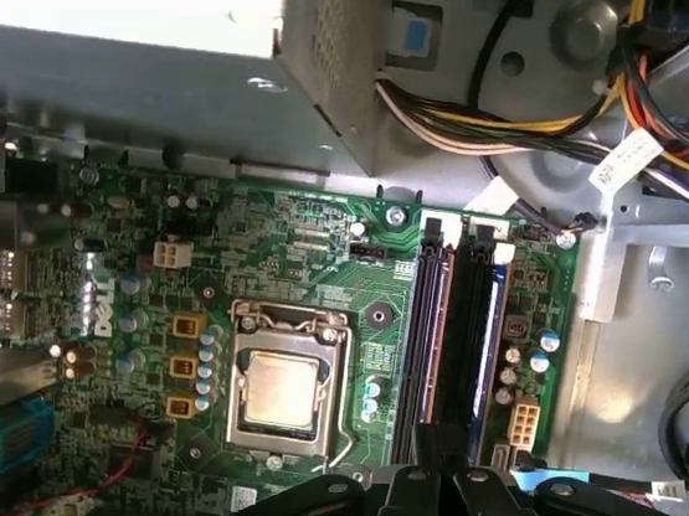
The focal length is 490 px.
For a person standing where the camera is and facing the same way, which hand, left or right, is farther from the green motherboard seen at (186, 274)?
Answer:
Right.
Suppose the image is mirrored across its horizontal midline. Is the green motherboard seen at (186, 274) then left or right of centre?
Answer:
Left.
